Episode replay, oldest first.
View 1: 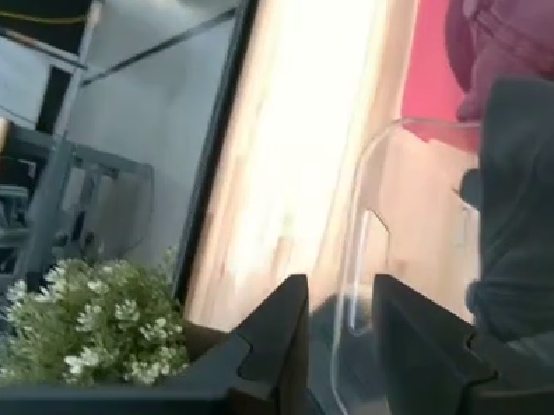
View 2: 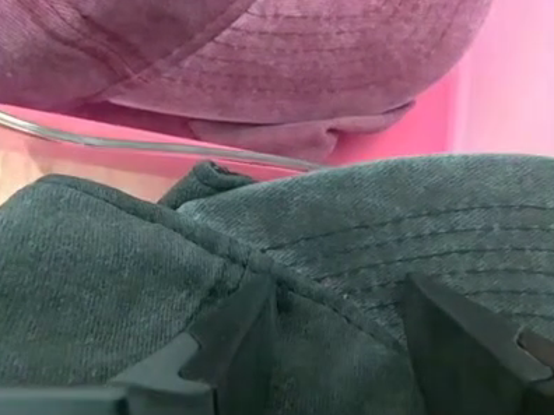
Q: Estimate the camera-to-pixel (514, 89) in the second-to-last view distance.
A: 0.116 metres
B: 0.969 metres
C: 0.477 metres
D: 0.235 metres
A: D
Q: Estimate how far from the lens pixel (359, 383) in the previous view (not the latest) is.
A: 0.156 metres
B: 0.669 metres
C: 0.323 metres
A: C
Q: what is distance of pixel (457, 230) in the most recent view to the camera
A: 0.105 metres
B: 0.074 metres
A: A
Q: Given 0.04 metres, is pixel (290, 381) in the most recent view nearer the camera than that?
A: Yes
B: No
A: B
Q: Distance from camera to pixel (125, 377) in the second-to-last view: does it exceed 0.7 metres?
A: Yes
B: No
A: B
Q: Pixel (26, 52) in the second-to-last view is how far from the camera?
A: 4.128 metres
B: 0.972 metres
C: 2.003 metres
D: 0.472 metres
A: A
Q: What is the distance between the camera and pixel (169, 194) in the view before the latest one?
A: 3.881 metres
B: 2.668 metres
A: B
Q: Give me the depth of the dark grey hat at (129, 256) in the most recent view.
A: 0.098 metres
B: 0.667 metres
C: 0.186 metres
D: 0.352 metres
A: A
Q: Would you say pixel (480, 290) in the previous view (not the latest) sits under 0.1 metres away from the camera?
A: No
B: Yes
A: A
